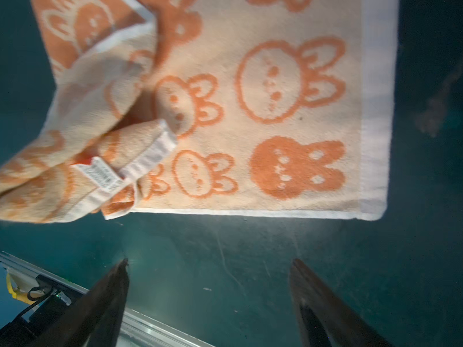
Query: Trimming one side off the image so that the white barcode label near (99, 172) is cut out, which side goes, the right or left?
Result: left
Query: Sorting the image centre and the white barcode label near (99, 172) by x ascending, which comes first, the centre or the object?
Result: the object
